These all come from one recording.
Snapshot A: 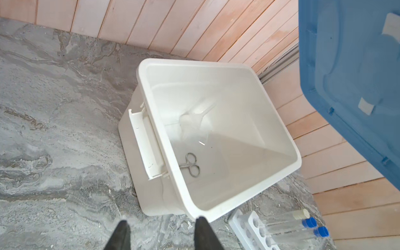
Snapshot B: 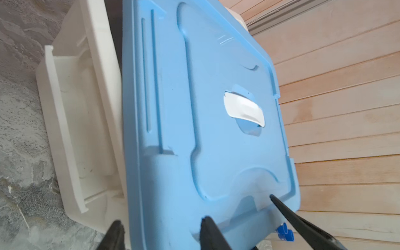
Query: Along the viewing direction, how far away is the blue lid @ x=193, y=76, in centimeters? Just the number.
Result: 17.5
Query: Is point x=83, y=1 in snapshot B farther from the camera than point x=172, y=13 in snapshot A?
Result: no
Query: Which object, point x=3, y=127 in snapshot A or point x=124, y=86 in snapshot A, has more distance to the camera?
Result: point x=124, y=86 in snapshot A
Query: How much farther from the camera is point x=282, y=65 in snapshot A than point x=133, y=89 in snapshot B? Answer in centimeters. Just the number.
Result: 78.6
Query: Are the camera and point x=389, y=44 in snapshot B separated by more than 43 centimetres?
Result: yes
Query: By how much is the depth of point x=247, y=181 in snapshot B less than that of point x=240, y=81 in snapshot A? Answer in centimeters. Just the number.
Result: 33.0
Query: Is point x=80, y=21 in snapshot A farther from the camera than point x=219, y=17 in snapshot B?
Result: yes
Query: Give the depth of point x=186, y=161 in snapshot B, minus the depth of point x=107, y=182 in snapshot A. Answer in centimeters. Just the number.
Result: -23.4
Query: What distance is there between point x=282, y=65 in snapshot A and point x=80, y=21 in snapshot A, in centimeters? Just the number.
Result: 75.7
